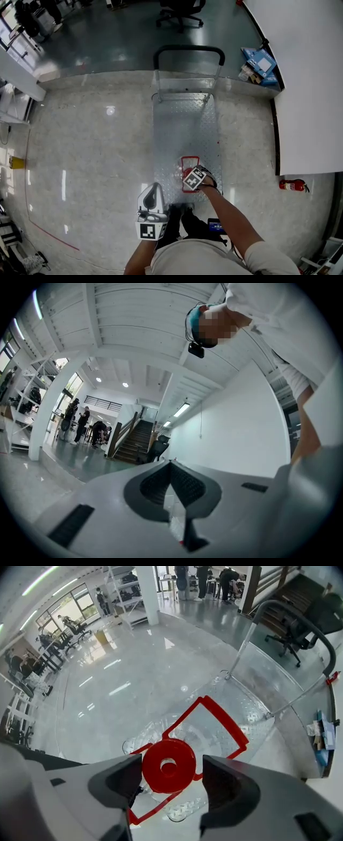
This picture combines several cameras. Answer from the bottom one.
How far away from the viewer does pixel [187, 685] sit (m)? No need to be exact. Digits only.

0.98

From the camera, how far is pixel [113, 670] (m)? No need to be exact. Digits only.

1.24

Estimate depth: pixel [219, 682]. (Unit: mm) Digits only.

749

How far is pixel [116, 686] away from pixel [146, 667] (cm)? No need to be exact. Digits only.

44

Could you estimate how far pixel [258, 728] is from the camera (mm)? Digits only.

539

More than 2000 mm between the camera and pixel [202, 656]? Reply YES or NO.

NO.

